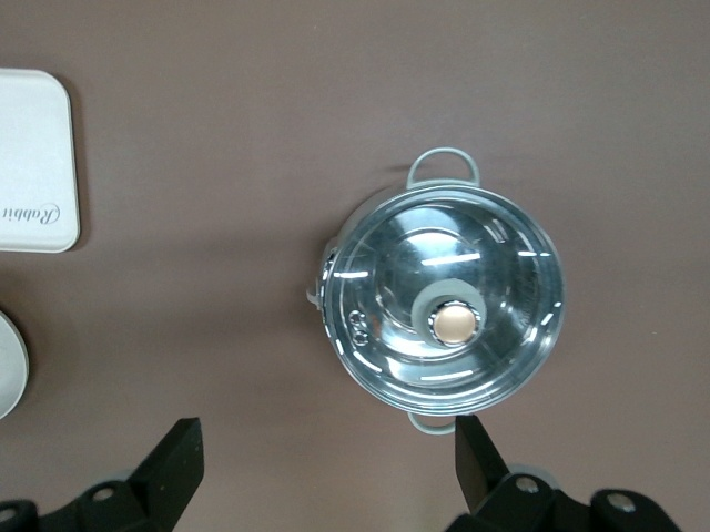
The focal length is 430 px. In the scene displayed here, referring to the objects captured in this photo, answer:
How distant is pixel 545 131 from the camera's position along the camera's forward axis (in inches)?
20.78

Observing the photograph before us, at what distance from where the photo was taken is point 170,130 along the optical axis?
0.532 m

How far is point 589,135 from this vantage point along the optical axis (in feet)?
1.733

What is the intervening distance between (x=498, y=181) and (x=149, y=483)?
51.5cm

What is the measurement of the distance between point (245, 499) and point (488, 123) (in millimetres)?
629

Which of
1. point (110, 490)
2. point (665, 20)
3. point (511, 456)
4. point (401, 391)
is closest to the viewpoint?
point (110, 490)

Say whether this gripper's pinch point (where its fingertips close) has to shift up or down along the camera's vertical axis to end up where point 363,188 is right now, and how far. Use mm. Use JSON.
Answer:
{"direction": "up", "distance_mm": 160}

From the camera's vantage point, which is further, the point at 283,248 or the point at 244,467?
the point at 244,467

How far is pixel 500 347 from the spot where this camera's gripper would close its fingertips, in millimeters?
358

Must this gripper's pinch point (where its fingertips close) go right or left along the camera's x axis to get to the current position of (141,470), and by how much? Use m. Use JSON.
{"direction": "left", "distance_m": 0.048}

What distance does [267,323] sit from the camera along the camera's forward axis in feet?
1.907

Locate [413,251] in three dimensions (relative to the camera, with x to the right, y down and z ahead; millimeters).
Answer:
(68, -21, 530)

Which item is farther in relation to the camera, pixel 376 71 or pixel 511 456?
pixel 511 456

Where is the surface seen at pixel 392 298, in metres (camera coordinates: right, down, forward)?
(0.043, 0.038, 0.533)

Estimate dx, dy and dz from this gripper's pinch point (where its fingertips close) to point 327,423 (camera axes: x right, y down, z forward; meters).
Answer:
(-0.032, 0.163, 0.447)

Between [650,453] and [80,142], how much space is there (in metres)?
0.886

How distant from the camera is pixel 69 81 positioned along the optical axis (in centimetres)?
52.1

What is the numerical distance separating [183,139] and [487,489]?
21.15 inches

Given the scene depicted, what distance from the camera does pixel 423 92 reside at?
0.521 m

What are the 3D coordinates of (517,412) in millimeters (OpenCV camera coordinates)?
(226, 205, 604)

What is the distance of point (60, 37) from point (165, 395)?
18.70 inches

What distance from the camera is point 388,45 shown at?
51.0 cm

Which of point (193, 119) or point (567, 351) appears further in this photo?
point (567, 351)

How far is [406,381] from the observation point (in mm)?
480

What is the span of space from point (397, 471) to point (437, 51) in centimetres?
57.1

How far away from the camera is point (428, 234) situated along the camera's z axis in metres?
0.524

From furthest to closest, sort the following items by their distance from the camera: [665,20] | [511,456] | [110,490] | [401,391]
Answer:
[511,456]
[665,20]
[401,391]
[110,490]
